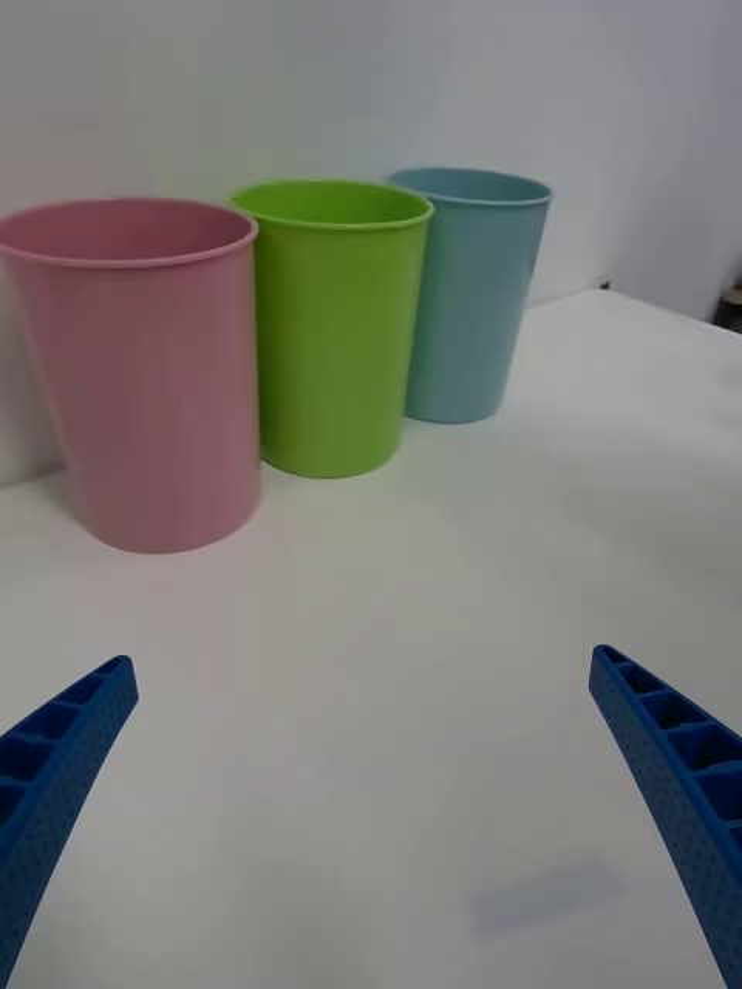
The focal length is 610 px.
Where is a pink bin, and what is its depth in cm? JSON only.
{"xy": [147, 388], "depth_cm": 38.4}
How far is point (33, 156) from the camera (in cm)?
41.7
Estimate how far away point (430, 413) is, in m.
0.646
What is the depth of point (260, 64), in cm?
48.1
